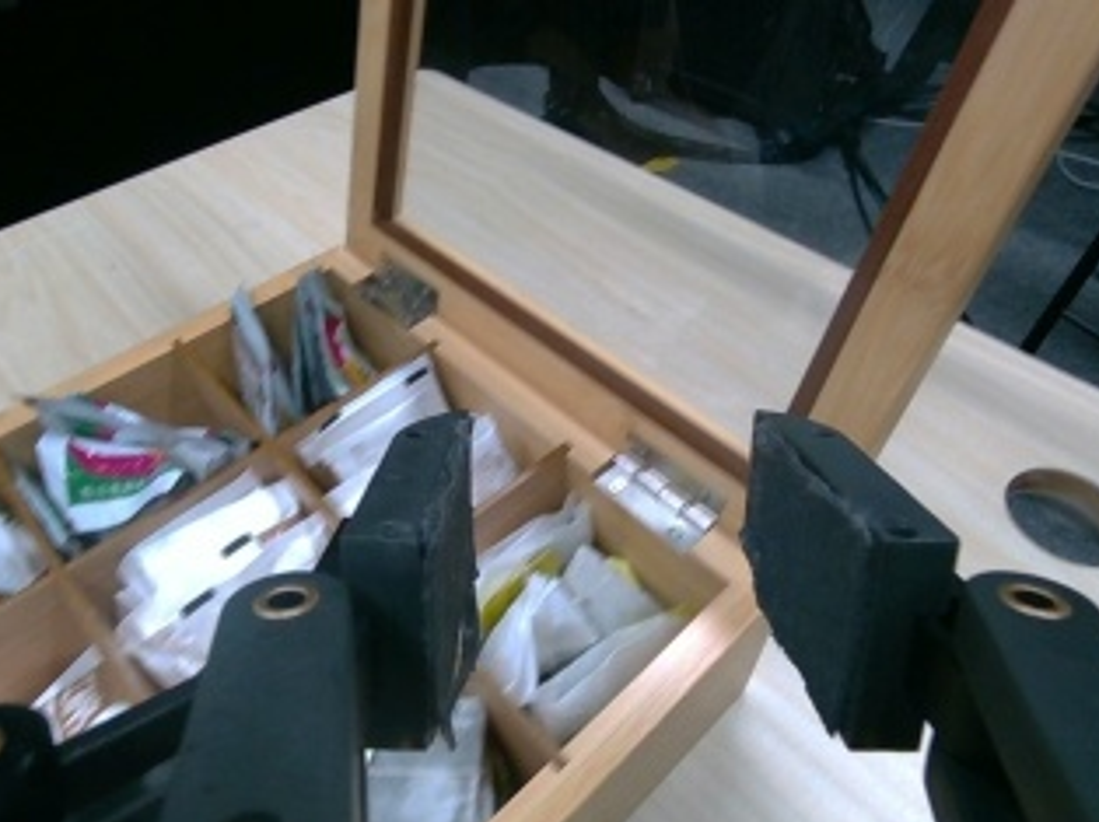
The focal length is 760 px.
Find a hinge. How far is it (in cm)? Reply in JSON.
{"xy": [673, 501], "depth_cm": 23.4}
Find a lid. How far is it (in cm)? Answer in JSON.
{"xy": [565, 120], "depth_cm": 23.8}
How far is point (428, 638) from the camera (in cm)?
7.5
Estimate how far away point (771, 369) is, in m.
0.211
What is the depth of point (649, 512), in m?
0.234
